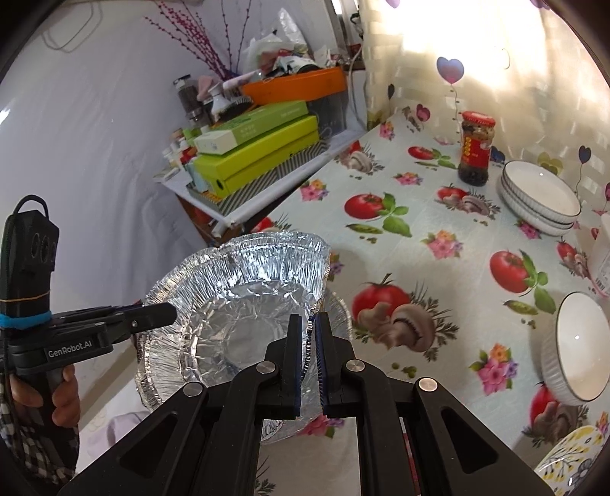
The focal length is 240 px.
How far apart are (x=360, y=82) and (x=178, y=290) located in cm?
67.5

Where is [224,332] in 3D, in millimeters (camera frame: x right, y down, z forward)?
(-65, 60, 178)

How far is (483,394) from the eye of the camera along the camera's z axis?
145 millimetres

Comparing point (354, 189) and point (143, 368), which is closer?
point (143, 368)

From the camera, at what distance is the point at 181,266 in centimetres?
19.5

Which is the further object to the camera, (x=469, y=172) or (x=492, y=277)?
(x=469, y=172)

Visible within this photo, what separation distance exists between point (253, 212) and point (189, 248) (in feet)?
2.75

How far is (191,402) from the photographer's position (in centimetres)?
5.8

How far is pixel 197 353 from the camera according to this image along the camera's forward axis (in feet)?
0.55

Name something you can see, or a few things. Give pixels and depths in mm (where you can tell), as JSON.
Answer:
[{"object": "red-lidded sauce jar", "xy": [474, 148], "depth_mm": 293}, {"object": "white bowl", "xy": [576, 351]}, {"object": "yellow-patterned dish", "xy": [572, 458]}]

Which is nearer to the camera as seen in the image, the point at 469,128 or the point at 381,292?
the point at 381,292

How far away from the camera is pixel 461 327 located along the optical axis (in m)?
0.20

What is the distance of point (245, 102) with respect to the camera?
561 mm

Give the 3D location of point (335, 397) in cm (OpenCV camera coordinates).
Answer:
(1.0, 4.6, 6.7)

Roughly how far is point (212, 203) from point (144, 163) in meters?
0.67

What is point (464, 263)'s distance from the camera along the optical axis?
247mm

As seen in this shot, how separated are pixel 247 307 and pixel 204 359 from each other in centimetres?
5.7

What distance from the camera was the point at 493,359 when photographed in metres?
0.16
